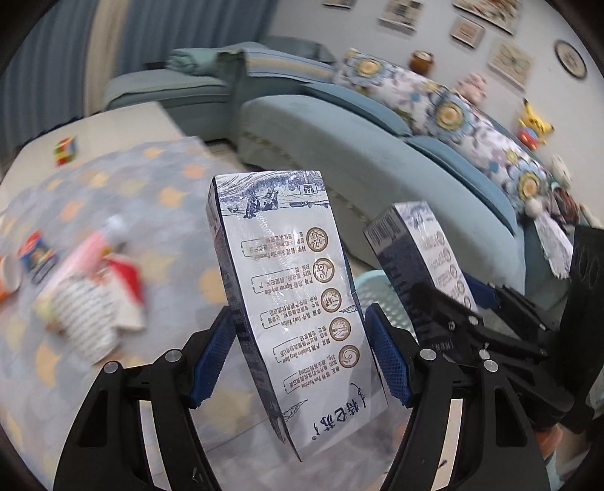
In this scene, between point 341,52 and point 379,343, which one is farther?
point 341,52

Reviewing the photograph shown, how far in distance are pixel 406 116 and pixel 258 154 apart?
2.716ft

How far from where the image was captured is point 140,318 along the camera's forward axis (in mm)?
200

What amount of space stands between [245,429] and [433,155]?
1113 mm

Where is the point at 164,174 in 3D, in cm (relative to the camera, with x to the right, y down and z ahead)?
(-26.7, -14.8, 37.7)

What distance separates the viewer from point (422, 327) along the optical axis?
0.13m

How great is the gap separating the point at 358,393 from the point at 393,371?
0.105 ft

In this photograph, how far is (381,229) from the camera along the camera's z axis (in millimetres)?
161

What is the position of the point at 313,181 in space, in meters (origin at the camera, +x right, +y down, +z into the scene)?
(0.005, -0.033, 0.107)

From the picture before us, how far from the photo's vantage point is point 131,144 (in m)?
0.43

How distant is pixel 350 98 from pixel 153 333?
129.1 centimetres

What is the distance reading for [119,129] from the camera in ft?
1.58

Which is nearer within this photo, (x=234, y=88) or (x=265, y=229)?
(x=265, y=229)

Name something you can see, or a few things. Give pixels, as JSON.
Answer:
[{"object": "small blue packet", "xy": [37, 257]}]

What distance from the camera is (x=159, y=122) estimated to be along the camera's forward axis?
56.0 centimetres

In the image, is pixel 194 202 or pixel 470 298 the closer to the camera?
pixel 470 298

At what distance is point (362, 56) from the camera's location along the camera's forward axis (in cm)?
103.8

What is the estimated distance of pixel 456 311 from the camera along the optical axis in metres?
0.11
